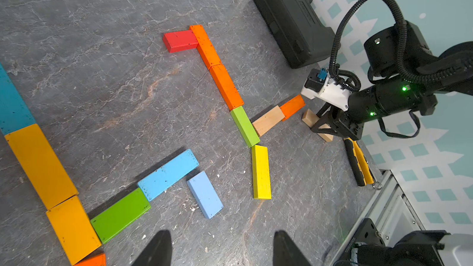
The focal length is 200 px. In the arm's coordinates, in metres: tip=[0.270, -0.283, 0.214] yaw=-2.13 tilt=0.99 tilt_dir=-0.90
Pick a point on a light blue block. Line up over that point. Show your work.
Light blue block: pixel (156, 183)
Where the gripper would land: (150, 234)
Gap right in the picture ≈ -0.003 m
Gap up in the picture ≈ 0.057 m
Picture right, in the arm's axes = (cos(yaw), sin(yaw)) = (cos(-2.13), sin(-2.13)) = (-0.531, -0.848)
Picture up, in the arm's axes = (-sin(yaw), cos(yaw)) = (0.848, -0.531)
Move = gap right * picture right + gap up * picture up = -0.003 * (-0.531, -0.848) + 0.057 * (0.848, -0.531) = (0.050, -0.028) m
Target = tip + move = (0.270, -0.283) + (0.050, -0.028) = (0.320, -0.311) m
Length of the move = sqrt(0.050^2 + (-0.028)^2) = 0.057 m
Lined up before the move (within 0.02 m)? 0.057 >= 0.02, so no
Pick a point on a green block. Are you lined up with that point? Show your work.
Green block: pixel (112, 220)
Where the gripper would land: (150, 234)
Gap right in the picture ≈ -0.046 m
Gap up in the picture ≈ 0.014 m
Picture right, in the arm's axes = (cos(yaw), sin(yaw)) = (cos(-2.13), sin(-2.13)) = (-0.531, -0.848)
Picture up, in the arm's axes = (-sin(yaw), cos(yaw)) = (0.848, -0.531)
Move = gap right * picture right + gap up * picture up = -0.046 * (-0.531, -0.848) + 0.014 * (0.848, -0.531) = (0.036, 0.032) m
Target = tip + move = (0.270, -0.283) + (0.036, 0.032) = (0.306, -0.251) m
Length of the move = sqrt(0.036^2 + 0.032^2) = 0.048 m
Lined up (within 0.02 m)? 0.048 >= 0.02, so no
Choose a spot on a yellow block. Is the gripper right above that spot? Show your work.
Yellow block: pixel (41, 165)
Where the gripper would land: (150, 234)
Gap right in the picture ≈ -0.127 m
Gap up in the picture ≈ 0.064 m
Picture right, in the arm's axes = (cos(yaw), sin(yaw)) = (cos(-2.13), sin(-2.13)) = (-0.531, -0.848)
Picture up, in the arm's axes = (-sin(yaw), cos(yaw)) = (0.848, -0.531)
Move = gap right * picture right + gap up * picture up = -0.127 * (-0.531, -0.848) + 0.064 * (0.848, -0.531) = (0.122, 0.074) m
Target = tip + move = (0.270, -0.283) + (0.122, 0.074) = (0.392, -0.209) m
Length of the move = sqrt(0.122^2 + 0.074^2) = 0.143 m
Lined up (within 0.02 m)? 0.143 >= 0.02, so no
